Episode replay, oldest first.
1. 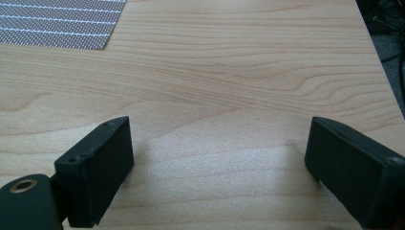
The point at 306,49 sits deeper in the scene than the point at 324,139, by 6 centimeters.
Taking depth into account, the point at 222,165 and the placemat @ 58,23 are 15 centimeters apart.
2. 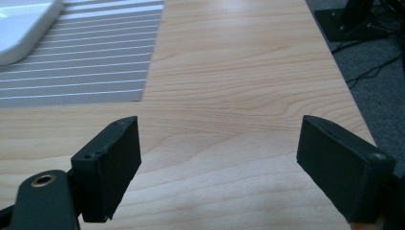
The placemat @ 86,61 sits 22 centimeters from the camera.
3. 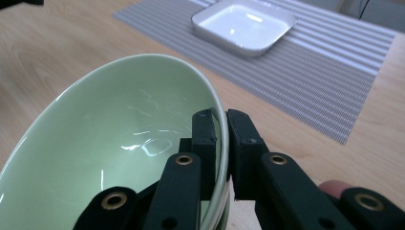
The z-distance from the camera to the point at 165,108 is 17 centimeters.
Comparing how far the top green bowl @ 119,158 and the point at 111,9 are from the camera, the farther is the point at 111,9.
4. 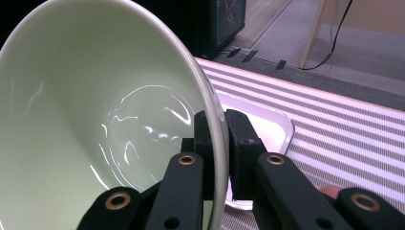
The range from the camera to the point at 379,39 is 159 centimeters.
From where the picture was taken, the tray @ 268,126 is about 29 centimeters away.
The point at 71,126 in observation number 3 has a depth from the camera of 16 centimeters.
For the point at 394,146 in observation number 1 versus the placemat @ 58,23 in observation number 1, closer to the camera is the point at 394,146 in observation number 1.
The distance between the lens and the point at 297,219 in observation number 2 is 12 centimeters.
